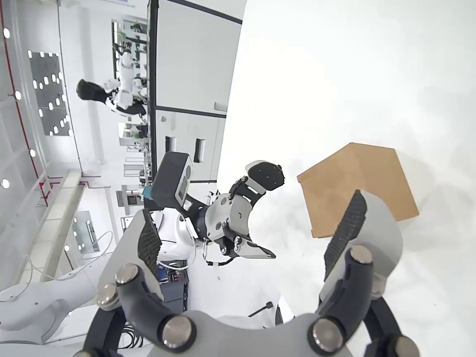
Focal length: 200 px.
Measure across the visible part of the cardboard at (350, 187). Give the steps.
Real size ~ 11.2 cm
Edge pixels: (305, 200), (404, 174)
Size in the image = sqrt((404 - 305)**2 + (200 - 174)**2) = 102 px
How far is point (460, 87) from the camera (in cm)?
16.1
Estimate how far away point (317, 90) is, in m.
0.318
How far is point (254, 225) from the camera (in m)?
0.534
